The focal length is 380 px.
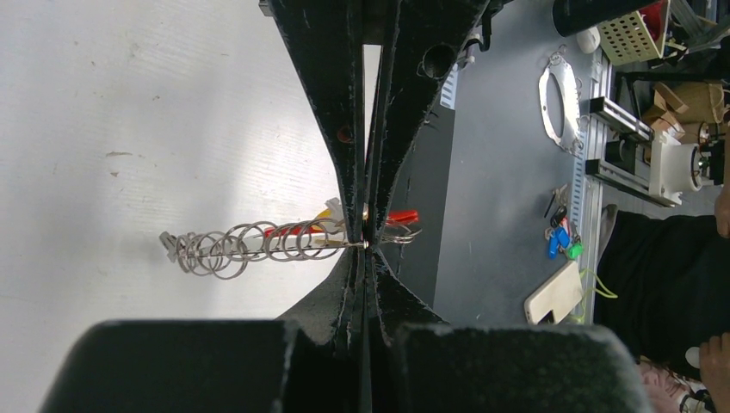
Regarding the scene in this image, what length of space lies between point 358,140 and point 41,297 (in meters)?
0.29

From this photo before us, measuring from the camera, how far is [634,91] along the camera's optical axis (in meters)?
3.06

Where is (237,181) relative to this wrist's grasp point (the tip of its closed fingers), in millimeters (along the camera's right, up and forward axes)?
(-123, 45, 200)

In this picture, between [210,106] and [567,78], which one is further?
[567,78]

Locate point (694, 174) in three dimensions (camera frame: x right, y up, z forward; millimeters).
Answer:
(767, 85, 873)

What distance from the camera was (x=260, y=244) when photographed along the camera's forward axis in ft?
0.65

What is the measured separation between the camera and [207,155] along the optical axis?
0.34 meters

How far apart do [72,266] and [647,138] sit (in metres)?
1.10

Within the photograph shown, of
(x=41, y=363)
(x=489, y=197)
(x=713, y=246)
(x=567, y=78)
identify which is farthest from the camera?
(x=713, y=246)

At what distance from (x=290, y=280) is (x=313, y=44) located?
315mm

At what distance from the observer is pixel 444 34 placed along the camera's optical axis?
0.295 feet

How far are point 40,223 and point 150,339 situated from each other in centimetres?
32.4

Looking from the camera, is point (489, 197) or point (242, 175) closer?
point (242, 175)

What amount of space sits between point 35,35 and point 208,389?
0.36 m

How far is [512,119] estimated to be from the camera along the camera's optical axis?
599 millimetres

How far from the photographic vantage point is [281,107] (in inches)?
14.73

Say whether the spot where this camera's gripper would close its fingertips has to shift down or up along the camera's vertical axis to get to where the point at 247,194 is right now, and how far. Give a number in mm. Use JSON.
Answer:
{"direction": "up", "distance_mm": 33}

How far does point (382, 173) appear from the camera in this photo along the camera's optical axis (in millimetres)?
124

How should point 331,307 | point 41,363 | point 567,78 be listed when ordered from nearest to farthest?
point 331,307 < point 41,363 < point 567,78

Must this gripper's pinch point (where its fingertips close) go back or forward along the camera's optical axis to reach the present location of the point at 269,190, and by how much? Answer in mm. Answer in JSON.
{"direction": "forward", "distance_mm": 218}

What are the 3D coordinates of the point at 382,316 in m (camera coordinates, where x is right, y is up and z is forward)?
(0.003, -0.022, 0.079)

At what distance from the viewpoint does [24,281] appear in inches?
10.40

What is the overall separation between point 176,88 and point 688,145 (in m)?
1.12

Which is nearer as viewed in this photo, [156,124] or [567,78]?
[156,124]

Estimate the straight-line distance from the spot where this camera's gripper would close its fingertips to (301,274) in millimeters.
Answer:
251

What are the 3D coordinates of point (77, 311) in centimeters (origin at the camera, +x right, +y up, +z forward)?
(-22.3, -7.7, 28.1)

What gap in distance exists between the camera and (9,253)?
25.9 centimetres
